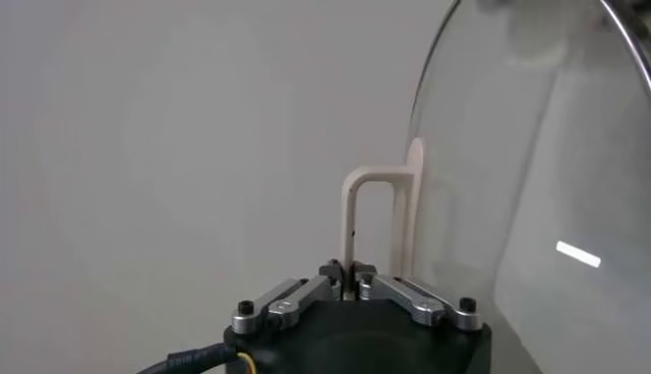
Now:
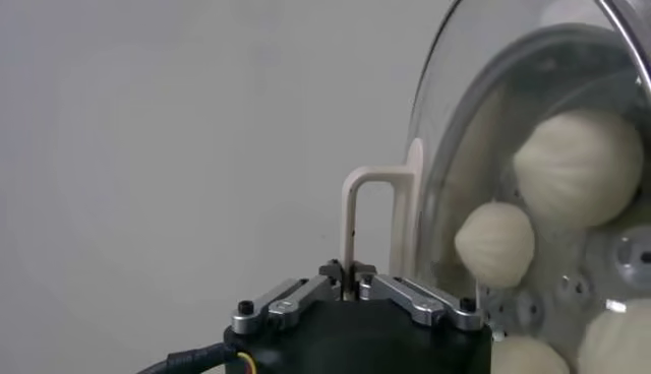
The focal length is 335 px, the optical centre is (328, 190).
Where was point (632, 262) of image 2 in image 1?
out of view
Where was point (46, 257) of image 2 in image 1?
[67, 32]
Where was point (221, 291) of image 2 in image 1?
[249, 64]
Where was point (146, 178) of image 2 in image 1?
out of view
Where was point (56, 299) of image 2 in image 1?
[84, 80]
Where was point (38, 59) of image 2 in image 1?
out of view
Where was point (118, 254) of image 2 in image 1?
[140, 26]
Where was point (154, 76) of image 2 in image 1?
out of view
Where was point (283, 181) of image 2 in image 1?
out of view
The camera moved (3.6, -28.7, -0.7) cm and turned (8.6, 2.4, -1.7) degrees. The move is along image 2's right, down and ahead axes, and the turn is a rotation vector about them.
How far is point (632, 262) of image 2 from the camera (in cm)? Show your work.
Match in image 1: out of view, so can't triangulate
Depth by eye ~ 18.8 cm
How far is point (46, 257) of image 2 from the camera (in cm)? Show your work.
Match in image 1: (67, 32)
Lens distortion: small
With the camera's turn undone = (67, 32) rotated by (-8.6, -2.4, 1.7) degrees = (64, 78)
Disparity in y = 78 - 257 = -179 px
Pixels from centre = 78 - 190 = -112 px
Depth = (focal length * move down - pixels from centre * move ahead) / disparity = (335 * (-28.7) - (-112) * (-0.7)) / (-179) = (-9614.5 - 78.4) / (-179) = -9692.9 / (-179) = 54.2 cm
